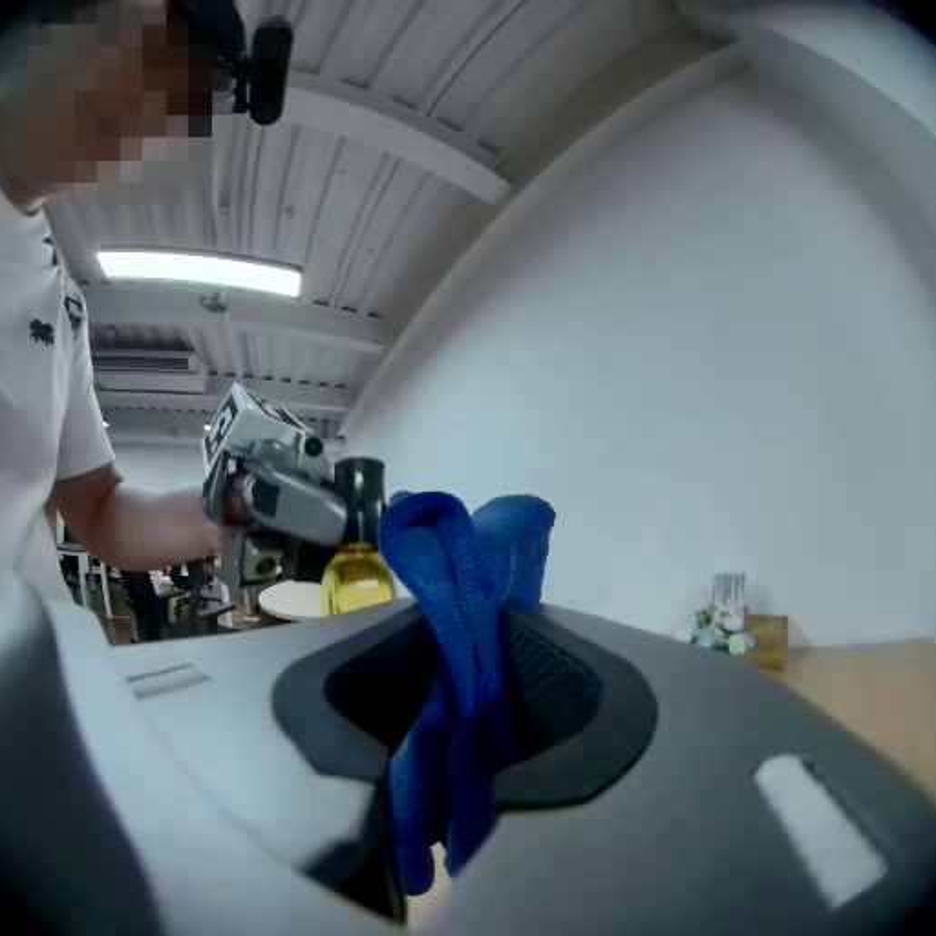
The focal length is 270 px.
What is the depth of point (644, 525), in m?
0.729
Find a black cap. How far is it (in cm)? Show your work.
Position in the image: (359, 476)
Edge pixels: (360, 459), (360, 542)
Size in pixels = 542 - 459 = 83 px
Real size ≈ 4.9 cm
Distance = focal length · real size / size in pixels = 270 · 4.9 / 83 = 15.9 cm
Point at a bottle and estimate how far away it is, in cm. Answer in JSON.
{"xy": [359, 580], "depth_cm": 13.5}
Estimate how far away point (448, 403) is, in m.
1.698
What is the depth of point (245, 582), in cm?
16.8
